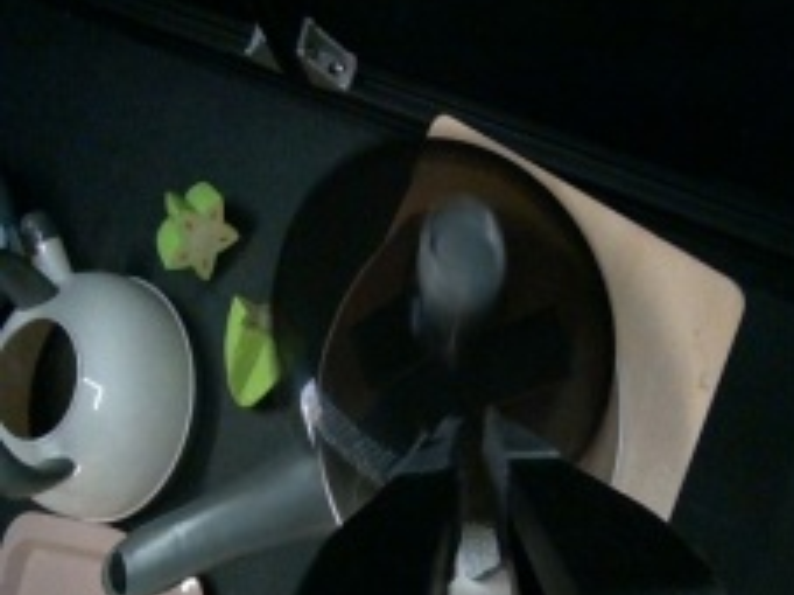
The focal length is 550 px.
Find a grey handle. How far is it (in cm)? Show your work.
Position in the image: (285, 498)
Edge pixels: (105, 566), (322, 487)
Apparent span = √((322 - 105)² + (566 - 487)²) = 231 px
Real span ≈ 8.6 cm
Distance from the camera = focal length · real span / apparent span = 550 · 8.6 / 231 = 20.5 cm
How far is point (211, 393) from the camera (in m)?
0.377
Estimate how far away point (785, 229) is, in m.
0.327
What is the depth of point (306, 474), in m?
0.215
